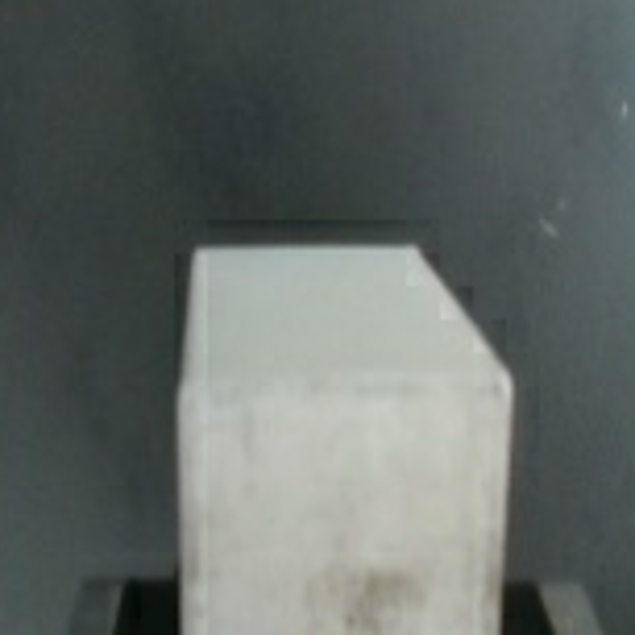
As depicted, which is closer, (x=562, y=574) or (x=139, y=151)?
(x=139, y=151)

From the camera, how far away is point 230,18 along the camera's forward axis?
0.338ft

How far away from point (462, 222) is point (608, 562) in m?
0.048

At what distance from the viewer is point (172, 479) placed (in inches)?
4.62

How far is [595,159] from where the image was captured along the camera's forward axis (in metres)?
0.113

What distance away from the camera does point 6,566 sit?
118 mm

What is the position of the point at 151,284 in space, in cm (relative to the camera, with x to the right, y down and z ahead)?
(-2.8, -0.3, 11.0)

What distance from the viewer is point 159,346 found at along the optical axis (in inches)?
4.43

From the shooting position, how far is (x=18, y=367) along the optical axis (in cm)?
11.1

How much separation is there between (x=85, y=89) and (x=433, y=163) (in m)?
0.058

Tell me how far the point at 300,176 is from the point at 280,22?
0.015 metres

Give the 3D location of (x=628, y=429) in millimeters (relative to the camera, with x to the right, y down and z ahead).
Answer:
(56, 11, 123)

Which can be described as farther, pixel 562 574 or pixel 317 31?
pixel 562 574

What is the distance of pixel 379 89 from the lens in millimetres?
107

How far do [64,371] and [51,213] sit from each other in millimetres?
16

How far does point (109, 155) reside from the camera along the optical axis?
0.347ft

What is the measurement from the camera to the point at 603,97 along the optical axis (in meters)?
0.111

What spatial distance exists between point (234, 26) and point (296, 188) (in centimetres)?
1.8

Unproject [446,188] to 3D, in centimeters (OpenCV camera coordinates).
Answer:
(2.2, -1.2, 11.1)
